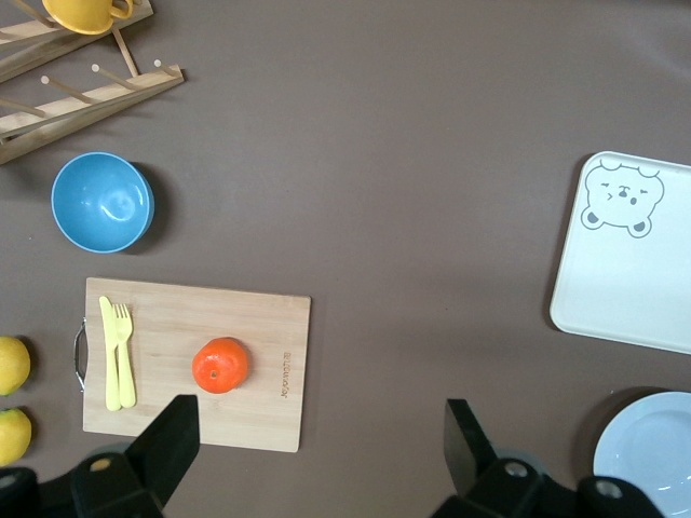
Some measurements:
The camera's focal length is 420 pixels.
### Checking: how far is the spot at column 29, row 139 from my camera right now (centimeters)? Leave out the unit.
58.1

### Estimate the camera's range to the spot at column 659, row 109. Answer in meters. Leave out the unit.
0.593

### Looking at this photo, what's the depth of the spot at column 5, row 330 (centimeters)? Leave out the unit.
63.2

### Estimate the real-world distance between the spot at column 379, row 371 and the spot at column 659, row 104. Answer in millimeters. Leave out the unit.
558

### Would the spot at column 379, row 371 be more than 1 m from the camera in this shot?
Nope.

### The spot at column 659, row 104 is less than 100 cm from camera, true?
Yep.

